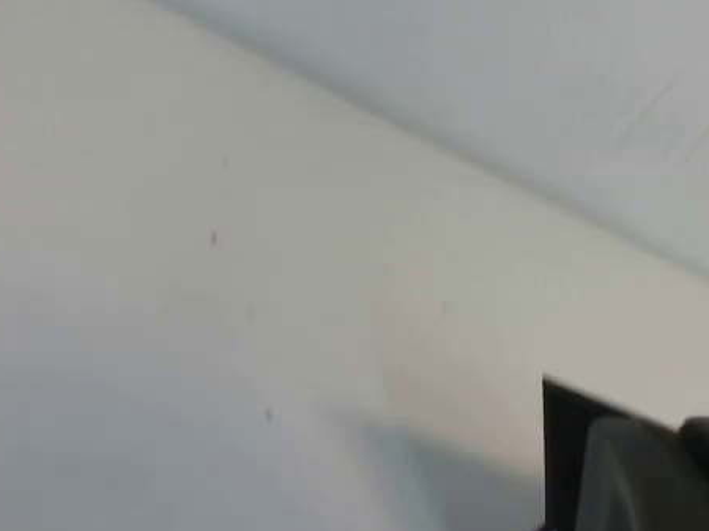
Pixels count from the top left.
- I need to know: is the point at 635,317 over 0.4 m from the camera?
a) Yes b) No
- a
- camera to the point at 219,369 distance pls
a) 0.384 m b) 0.089 m c) 0.185 m d) 0.043 m
- a
- Would you say the point at 462,523 lies more than 0.2 m from where the camera is?
a) No b) Yes
- b
- Estimate how far from the lens the point at 68,77 is.
a) 1.059 m b) 2.220 m c) 0.505 m
- c
